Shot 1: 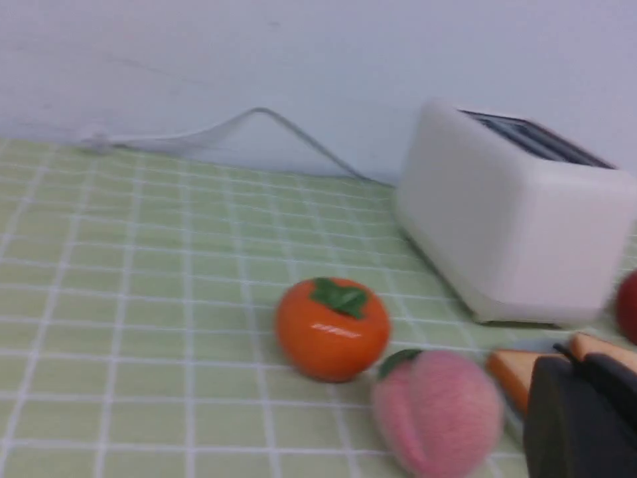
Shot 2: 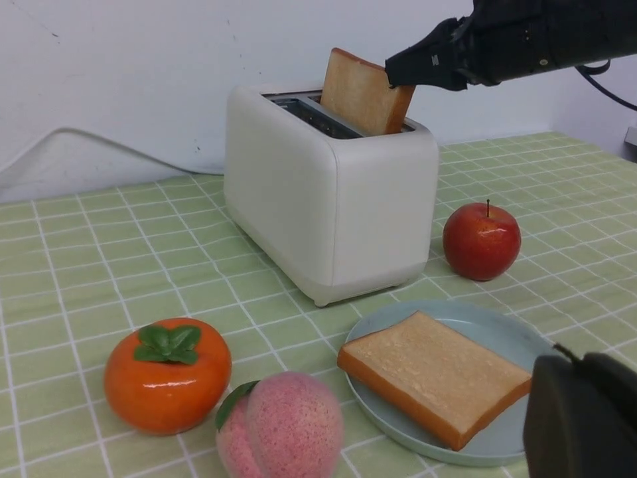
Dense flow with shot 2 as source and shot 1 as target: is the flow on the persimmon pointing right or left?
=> right
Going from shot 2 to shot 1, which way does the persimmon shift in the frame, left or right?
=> right
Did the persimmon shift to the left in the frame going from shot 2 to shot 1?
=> no
